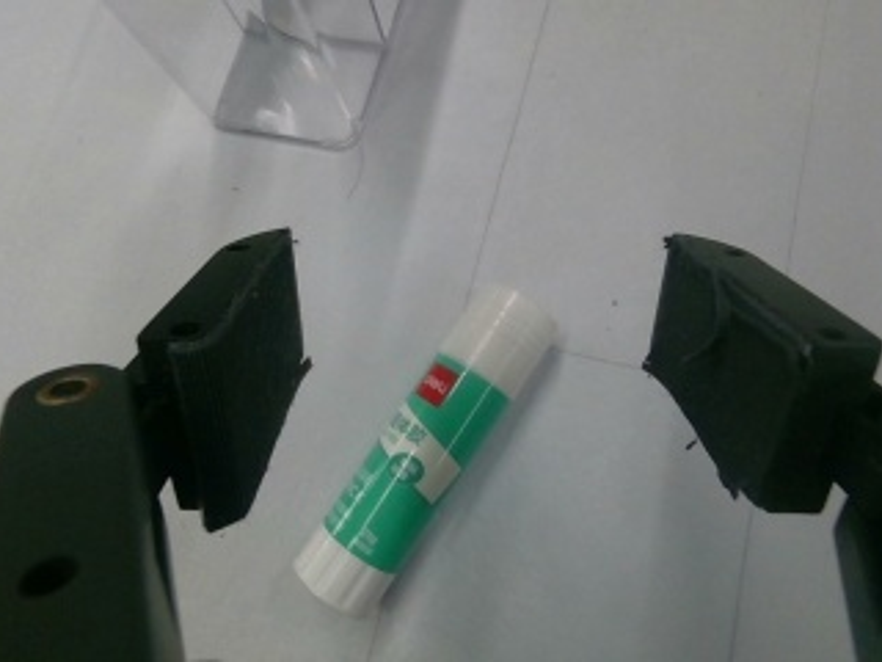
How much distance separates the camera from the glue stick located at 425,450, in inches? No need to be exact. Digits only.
6
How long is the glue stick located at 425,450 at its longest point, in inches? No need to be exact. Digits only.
4
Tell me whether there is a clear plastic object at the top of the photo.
Yes, a clear plastic container is partly visible at the top.
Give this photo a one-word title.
Gluestick
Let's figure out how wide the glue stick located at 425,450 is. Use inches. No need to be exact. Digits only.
1
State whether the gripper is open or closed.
It is open.
